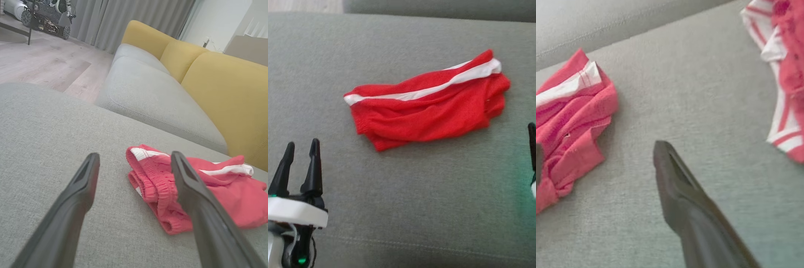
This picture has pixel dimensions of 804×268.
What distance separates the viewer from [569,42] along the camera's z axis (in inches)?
20.96

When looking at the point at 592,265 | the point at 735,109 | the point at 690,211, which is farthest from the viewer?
the point at 735,109

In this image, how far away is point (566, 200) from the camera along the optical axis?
19.8 cm

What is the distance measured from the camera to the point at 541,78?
0.361m

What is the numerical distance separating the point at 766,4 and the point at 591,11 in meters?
0.402

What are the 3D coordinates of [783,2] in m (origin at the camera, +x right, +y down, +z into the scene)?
(0.079, -0.095, 0.223)

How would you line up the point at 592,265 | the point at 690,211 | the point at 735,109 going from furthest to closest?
1. the point at 735,109
2. the point at 592,265
3. the point at 690,211

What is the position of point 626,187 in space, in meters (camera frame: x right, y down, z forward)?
(-0.030, 0.038, 0.194)

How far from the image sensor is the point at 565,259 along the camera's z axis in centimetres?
17.0

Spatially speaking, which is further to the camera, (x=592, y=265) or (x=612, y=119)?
(x=612, y=119)

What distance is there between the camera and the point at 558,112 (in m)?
0.237

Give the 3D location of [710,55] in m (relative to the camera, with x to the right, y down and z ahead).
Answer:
(0.036, -0.072, 0.273)

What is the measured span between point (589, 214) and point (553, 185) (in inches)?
1.32

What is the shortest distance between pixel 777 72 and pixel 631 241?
0.531ft

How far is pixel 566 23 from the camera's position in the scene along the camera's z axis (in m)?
0.548

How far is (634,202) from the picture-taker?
0.185 metres

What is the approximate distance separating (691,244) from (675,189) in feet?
0.052

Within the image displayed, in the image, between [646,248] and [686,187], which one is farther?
[646,248]

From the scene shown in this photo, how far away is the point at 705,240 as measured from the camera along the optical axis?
0.238 feet

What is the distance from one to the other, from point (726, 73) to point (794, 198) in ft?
0.386

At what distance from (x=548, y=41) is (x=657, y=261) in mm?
526

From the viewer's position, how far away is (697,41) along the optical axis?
0.300 meters

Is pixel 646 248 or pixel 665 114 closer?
pixel 646 248
